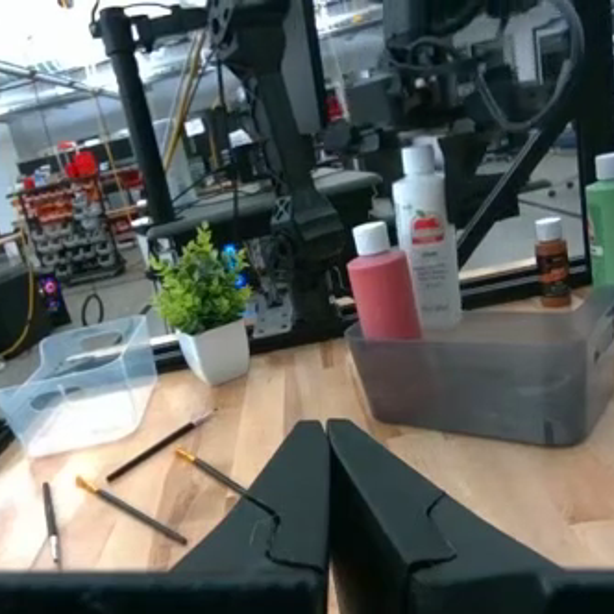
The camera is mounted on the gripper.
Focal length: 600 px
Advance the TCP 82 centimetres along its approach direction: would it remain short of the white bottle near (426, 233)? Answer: no
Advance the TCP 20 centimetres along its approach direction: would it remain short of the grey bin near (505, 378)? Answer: yes
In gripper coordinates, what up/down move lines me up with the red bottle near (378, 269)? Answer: You'd move 0.06 metres down.
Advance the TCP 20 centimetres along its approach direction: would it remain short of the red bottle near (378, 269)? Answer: yes
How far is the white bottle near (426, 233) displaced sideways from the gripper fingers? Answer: 0.12 metres right.
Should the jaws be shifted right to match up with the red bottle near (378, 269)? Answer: yes
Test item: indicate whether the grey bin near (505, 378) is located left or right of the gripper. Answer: I'd say right.
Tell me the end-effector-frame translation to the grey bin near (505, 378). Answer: It's 0.16 metres right, 0.12 metres down and 0.31 metres forward.
